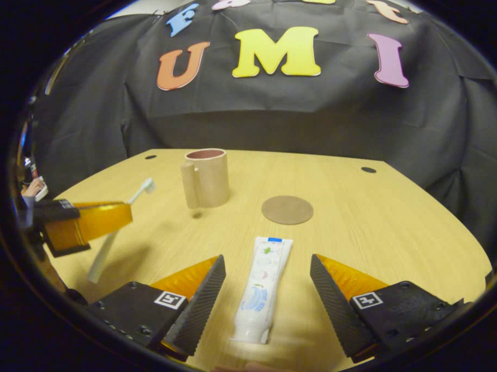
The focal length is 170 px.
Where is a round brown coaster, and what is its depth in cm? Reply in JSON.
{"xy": [287, 210], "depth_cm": 30.2}
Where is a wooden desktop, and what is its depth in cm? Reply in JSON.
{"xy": [383, 235], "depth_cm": 22.6}
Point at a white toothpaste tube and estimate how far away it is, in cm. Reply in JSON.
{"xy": [261, 287], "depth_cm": 13.8}
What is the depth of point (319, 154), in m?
0.669
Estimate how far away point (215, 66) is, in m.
0.591
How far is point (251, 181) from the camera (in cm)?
42.4
